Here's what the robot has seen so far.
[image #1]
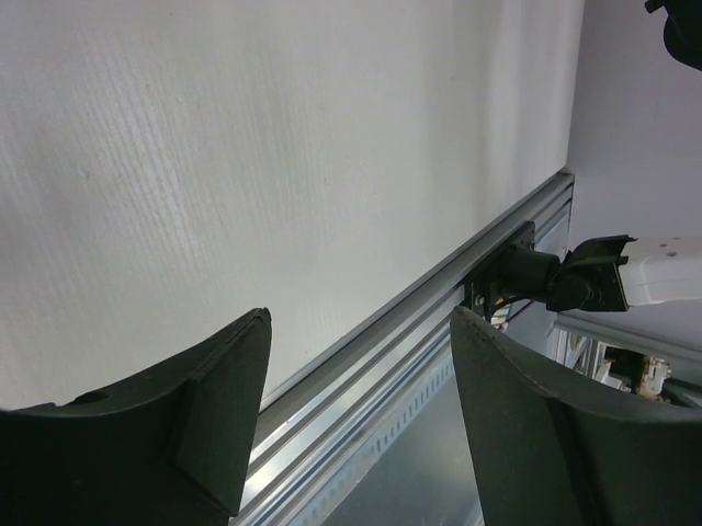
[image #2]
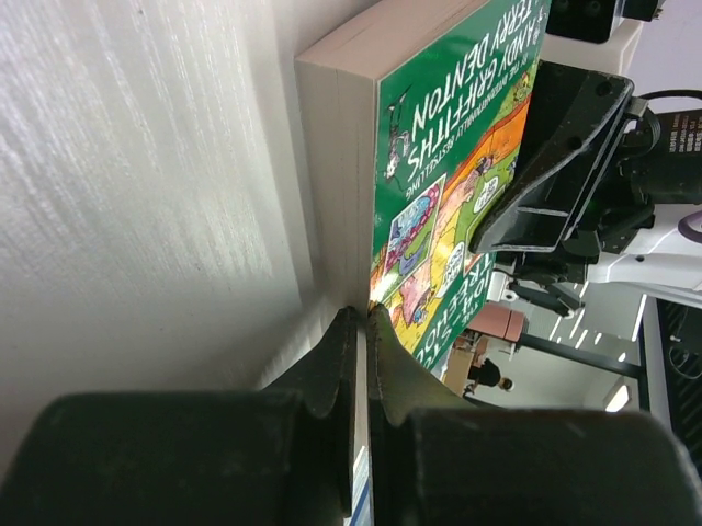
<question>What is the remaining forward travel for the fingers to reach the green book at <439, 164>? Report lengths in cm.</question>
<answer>3.4 cm.</answer>
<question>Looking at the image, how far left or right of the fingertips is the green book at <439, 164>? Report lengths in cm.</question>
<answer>Right by 2.6 cm.</answer>
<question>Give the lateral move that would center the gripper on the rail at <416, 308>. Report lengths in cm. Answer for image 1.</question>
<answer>Right by 5.7 cm.</answer>
